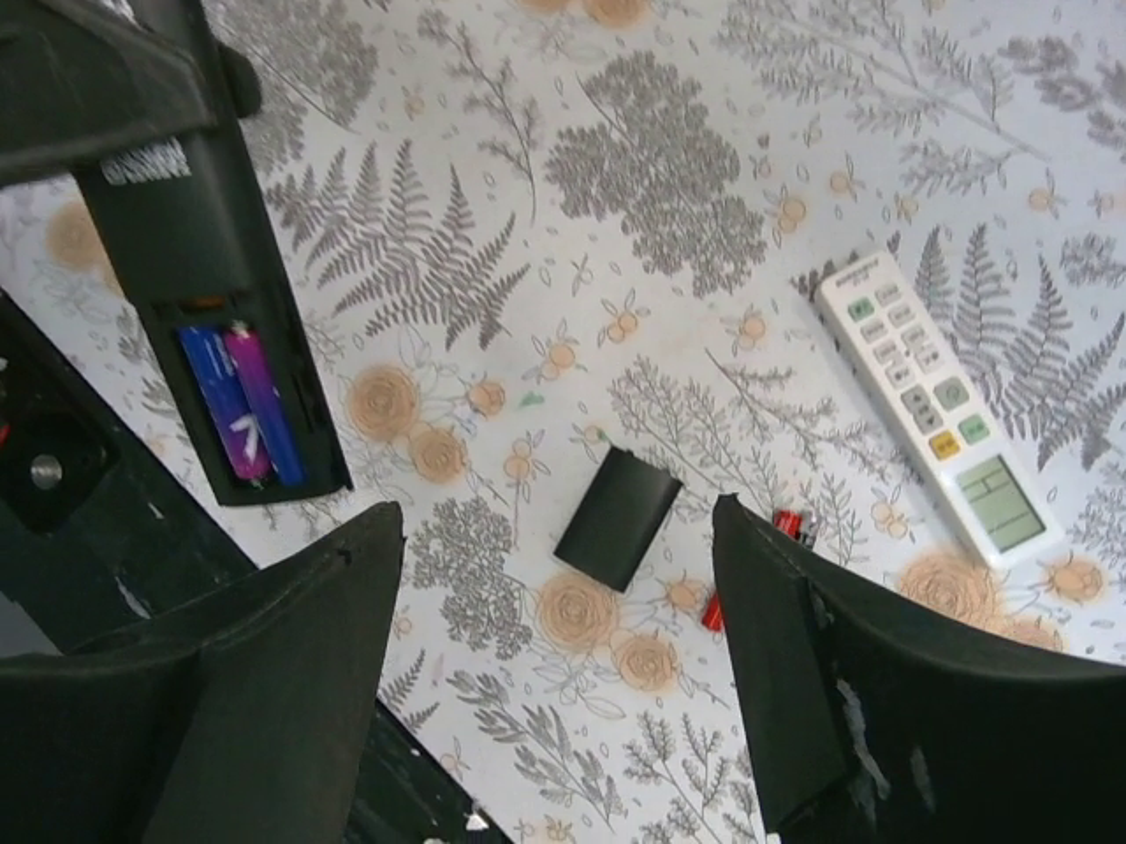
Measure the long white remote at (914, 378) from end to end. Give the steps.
Actual span ≈ 14.7 cm
Opposite edges: (845, 270), (1029, 557)
Span in the image = √((1029 − 845)² + (557 − 270)²) = 341 px
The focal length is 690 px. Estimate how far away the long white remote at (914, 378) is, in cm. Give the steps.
Depth = focal length × actual span ÷ span in the image = 690 × 14.7 ÷ 341 = 29.7 cm
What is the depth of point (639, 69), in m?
0.345
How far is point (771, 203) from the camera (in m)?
0.333
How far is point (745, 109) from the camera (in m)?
0.336
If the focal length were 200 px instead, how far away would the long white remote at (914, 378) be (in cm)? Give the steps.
Depth = focal length × actual span ÷ span in the image = 200 × 14.7 ÷ 341 = 8.6 cm
